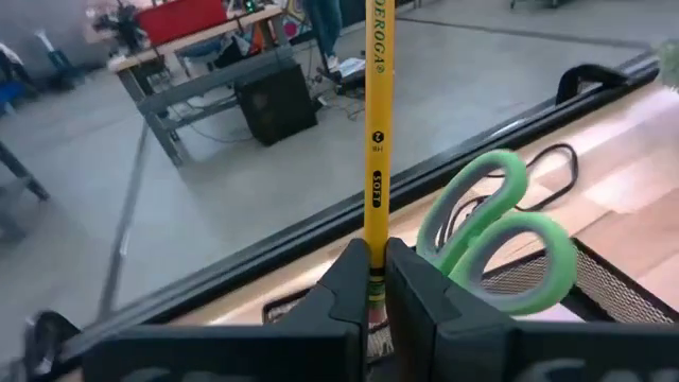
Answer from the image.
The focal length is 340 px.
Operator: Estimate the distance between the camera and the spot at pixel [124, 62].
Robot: Roughly 2.24 m
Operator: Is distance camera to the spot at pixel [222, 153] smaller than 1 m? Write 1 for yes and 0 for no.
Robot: 0
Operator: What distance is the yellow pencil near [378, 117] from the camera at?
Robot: Roughly 0.09 m
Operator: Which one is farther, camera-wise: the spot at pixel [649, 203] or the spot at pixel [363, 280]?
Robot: The spot at pixel [649, 203]
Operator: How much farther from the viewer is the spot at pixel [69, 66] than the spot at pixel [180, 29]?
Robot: Roughly 2.20 m
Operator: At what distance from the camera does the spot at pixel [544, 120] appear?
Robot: Roughly 0.41 m
